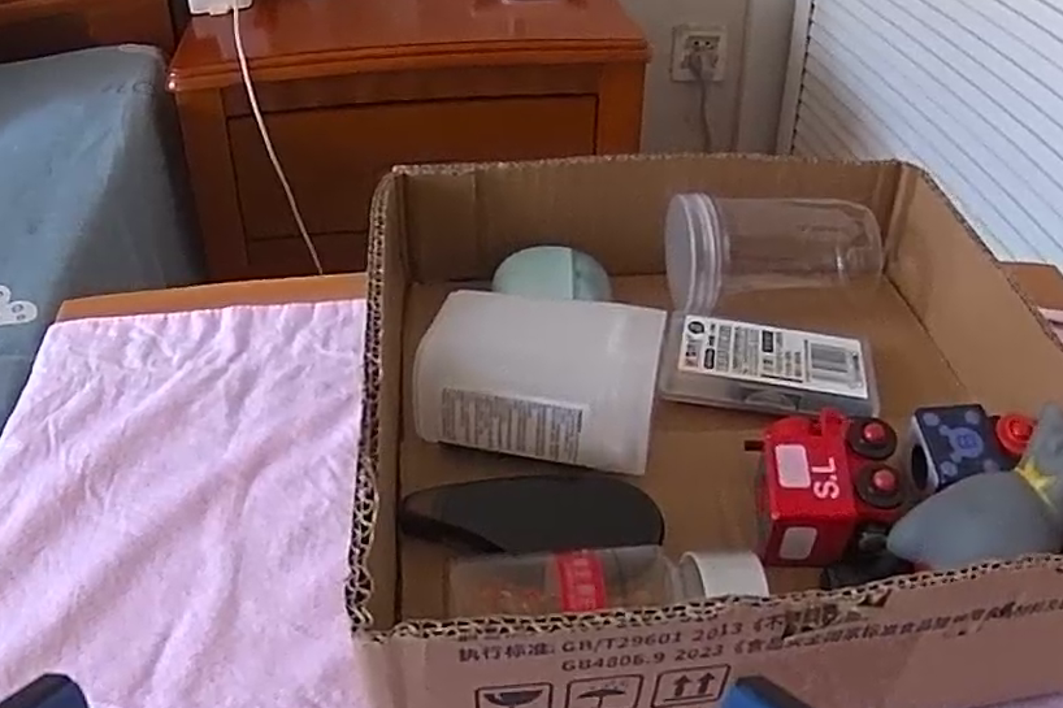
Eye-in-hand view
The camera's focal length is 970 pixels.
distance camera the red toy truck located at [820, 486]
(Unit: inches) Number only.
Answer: 12
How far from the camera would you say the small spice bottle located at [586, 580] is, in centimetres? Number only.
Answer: 26
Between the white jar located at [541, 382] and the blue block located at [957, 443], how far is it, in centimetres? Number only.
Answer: 15
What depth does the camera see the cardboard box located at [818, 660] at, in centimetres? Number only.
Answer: 24
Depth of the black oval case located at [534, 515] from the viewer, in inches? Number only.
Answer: 12
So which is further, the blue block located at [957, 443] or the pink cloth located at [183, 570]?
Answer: pink cloth
